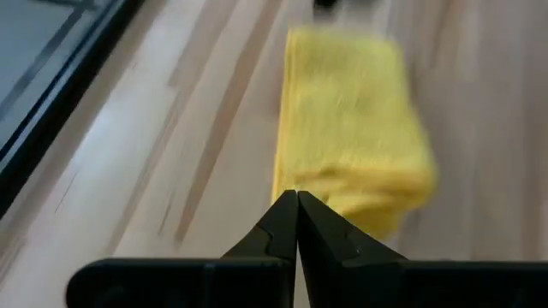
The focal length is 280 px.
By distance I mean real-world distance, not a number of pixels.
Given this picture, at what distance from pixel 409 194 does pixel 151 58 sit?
0.727 ft

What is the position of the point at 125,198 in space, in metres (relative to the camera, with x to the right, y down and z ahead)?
(-0.104, 0.029, 0.190)

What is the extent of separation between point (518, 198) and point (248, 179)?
170 mm

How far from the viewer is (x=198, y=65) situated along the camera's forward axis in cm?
22.6

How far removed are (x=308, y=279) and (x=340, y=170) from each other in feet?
0.259

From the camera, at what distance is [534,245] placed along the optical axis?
0.526 ft

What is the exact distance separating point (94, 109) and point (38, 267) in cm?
11.8

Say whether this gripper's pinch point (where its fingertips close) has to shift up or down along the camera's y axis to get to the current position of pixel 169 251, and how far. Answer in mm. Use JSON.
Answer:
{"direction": "down", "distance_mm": 42}

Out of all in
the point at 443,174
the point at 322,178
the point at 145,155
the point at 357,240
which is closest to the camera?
the point at 357,240

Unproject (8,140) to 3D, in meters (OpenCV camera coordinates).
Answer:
(-0.203, -0.012, 0.208)

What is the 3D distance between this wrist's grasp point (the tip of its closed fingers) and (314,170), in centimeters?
4.7

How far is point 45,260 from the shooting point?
17.9 cm

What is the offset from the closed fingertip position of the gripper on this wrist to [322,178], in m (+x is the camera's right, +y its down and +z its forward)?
(0.015, -0.007, 0.043)

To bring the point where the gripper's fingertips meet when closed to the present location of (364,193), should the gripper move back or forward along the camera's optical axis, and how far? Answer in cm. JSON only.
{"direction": "forward", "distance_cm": 3.8}

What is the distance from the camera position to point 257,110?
0.207 m

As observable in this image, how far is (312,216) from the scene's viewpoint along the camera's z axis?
8.0 centimetres

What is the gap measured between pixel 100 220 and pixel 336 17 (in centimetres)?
23.8

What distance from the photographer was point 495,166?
0.179m

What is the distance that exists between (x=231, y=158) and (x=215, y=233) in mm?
52

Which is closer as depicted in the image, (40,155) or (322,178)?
(322,178)

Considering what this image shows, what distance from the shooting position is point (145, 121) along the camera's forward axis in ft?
0.693

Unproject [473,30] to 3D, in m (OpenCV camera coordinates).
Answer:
(0.157, -0.100, 0.218)

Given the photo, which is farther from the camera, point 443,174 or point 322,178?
point 443,174

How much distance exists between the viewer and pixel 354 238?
6.7 centimetres

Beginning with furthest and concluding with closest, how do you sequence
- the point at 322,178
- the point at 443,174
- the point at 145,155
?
the point at 145,155 > the point at 443,174 > the point at 322,178

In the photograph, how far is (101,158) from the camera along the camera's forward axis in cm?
20.3

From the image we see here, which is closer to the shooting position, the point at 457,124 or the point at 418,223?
the point at 418,223
